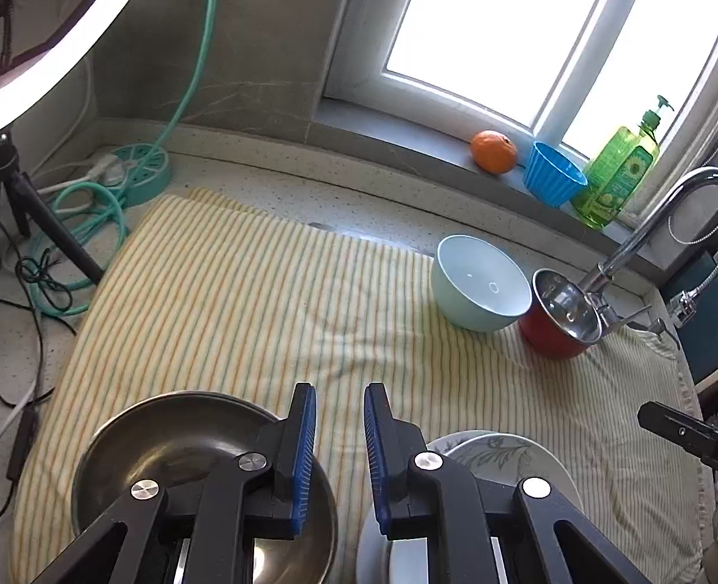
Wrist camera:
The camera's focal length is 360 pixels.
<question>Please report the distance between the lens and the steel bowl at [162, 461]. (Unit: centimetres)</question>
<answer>15.9 cm</answer>
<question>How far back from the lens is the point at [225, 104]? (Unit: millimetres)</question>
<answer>417 mm</answer>
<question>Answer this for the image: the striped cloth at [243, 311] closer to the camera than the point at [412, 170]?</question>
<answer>yep</answer>
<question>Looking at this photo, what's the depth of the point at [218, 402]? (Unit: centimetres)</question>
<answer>17.7 cm</answer>
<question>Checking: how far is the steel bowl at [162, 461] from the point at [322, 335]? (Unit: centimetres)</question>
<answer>17.3 cm</answer>
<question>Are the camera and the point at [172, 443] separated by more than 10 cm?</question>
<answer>yep</answer>
